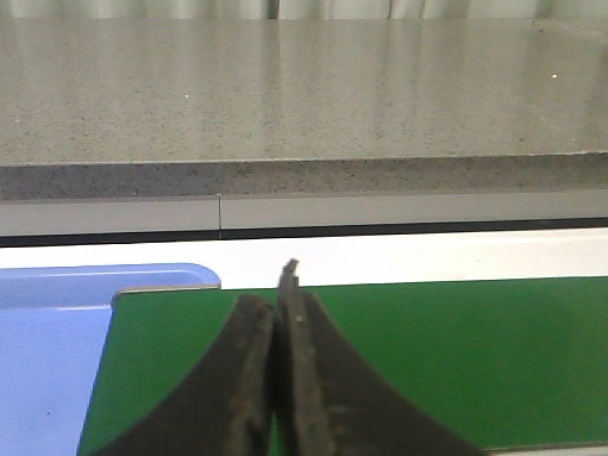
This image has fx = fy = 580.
Q1. Work out whether the spot at pixel (x=525, y=350) or the spot at pixel (x=419, y=262) is the more distant one.
A1. spot at pixel (x=419, y=262)

Q2. Give me the range from the camera to the spot at pixel (x=62, y=400). I need it in cm. Digits only.
A2. 42.3

Q3. how far away is the spot at pixel (x=258, y=444) from the spot at pixel (x=525, y=350)
I need it in cm. Digits only.
A3. 36.1

Q4. Estimate the distance between the camera and the spot at pixel (x=578, y=267). I need it in cm. Digits only.
A4. 60.4

Q5. From the camera's viewpoint, is the spot at pixel (x=204, y=120) closer in than the spot at pixel (x=574, y=366)?
A5. no

Q6. Checking: how far is the spot at pixel (x=258, y=444) from my camera right now in cm? Digits only.
A6. 6.3

